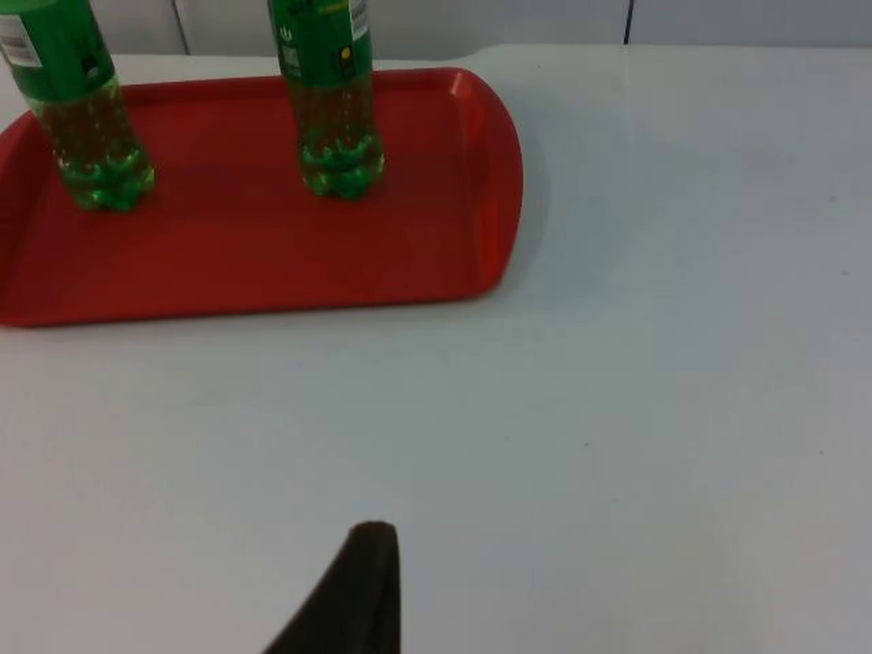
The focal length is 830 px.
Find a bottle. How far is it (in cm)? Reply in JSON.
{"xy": [52, 47], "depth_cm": 49.7}
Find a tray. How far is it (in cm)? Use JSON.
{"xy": [232, 237], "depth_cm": 57.7}
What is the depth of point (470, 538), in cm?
42.4
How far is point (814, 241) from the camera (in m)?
0.555
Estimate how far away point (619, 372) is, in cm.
49.0
